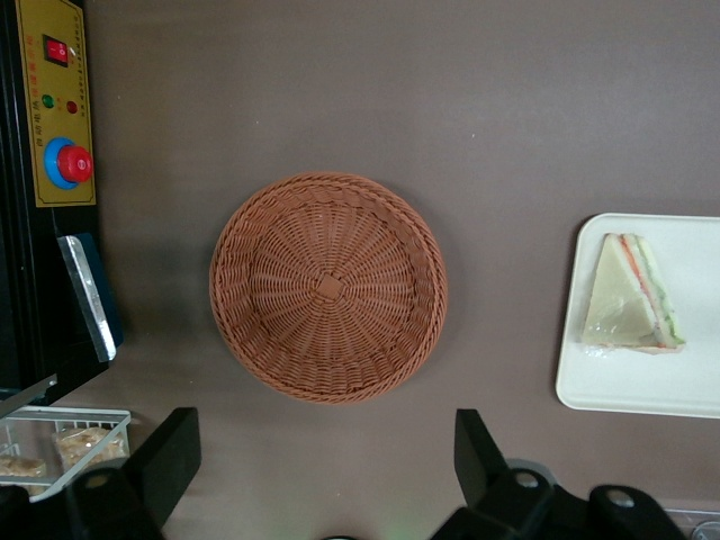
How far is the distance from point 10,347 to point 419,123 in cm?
51.4

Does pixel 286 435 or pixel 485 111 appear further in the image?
pixel 286 435

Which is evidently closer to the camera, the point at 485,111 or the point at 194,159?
the point at 485,111

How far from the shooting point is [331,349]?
594mm

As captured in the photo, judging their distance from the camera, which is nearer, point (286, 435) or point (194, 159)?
point (194, 159)

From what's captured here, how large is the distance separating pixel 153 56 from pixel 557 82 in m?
0.488

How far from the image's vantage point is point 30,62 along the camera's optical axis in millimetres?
447

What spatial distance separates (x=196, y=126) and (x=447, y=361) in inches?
17.70

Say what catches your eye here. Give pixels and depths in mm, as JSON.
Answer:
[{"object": "tray", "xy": [608, 383], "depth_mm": 582}, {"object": "basket", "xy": [327, 288], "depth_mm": 574}, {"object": "sandwich", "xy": [632, 297], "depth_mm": 553}]

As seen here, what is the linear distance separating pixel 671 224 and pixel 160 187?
0.647m

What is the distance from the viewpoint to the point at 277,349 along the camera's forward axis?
23.39 inches

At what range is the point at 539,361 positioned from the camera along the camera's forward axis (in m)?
0.587

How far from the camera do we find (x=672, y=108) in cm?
50.3

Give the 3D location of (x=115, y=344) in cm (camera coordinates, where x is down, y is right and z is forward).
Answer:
(8.4, -30.2, 52.8)

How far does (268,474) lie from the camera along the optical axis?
2.169ft

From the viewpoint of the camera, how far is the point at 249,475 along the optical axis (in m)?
0.664

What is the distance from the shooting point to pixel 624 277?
548 millimetres

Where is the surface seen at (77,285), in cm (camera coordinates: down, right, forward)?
(1.0, -31.8, 48.1)
